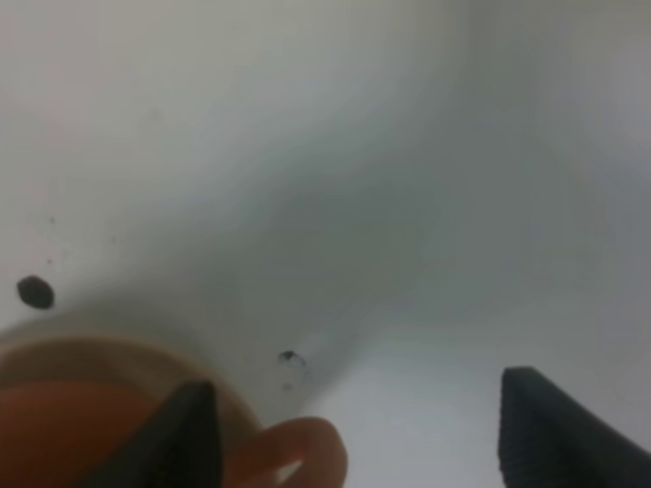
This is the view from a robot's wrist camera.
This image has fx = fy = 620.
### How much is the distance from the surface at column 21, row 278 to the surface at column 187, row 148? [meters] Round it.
0.06 m

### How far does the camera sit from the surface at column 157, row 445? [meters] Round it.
0.09 m

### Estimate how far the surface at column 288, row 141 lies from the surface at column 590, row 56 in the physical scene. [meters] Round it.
0.11 m

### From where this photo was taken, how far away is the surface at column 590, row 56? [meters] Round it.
0.21 m

